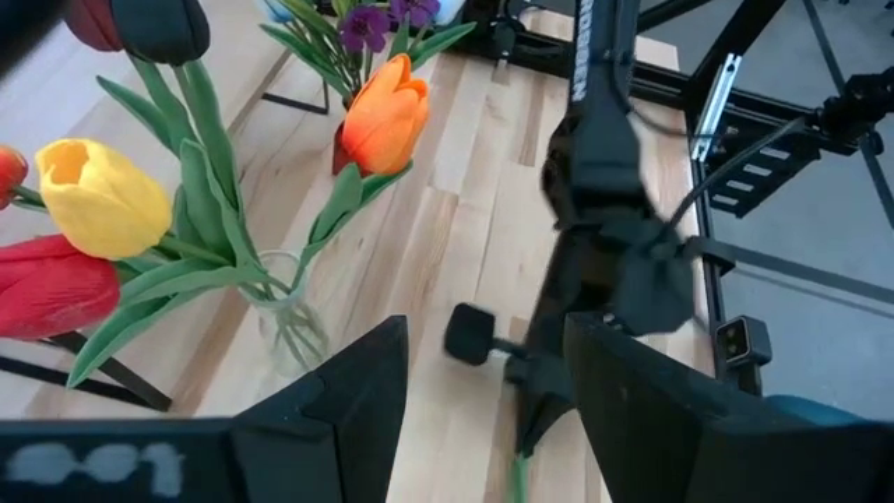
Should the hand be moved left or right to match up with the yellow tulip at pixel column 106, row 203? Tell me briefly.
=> The yellow tulip at pixel column 106, row 203? left.
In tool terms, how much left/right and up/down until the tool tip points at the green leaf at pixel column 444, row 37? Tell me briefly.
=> The offset is 0.6 inches left and 4.0 inches up.
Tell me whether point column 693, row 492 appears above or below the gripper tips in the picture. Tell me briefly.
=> In the picture, point column 693, row 492 is below the gripper tips.
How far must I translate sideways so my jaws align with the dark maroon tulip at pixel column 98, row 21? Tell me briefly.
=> Should be 7.0 inches left.
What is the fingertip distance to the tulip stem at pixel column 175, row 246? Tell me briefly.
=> 5.9 inches away.
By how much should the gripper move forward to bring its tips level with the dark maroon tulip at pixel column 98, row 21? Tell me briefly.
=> That'd be 5.5 inches.
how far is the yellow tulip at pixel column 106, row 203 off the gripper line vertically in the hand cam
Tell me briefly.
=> Around 0.9 inches up, I think.
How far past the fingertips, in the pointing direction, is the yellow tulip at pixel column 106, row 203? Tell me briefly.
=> About 1.6 inches, forward only.
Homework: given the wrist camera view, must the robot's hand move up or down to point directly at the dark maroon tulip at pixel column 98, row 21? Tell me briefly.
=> Move the hand up.
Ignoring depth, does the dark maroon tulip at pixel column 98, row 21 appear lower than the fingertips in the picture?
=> No.
